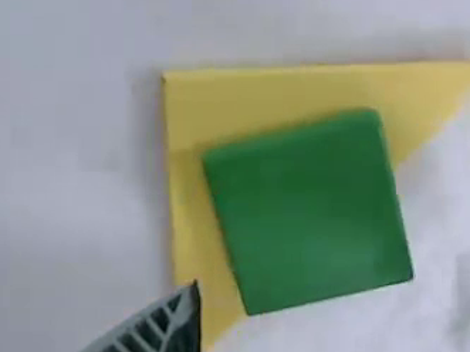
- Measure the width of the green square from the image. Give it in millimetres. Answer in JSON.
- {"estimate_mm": 38}
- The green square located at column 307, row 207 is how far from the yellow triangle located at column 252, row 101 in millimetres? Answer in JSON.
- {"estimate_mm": 26}
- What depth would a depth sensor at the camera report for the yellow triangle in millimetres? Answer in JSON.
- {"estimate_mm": 135}
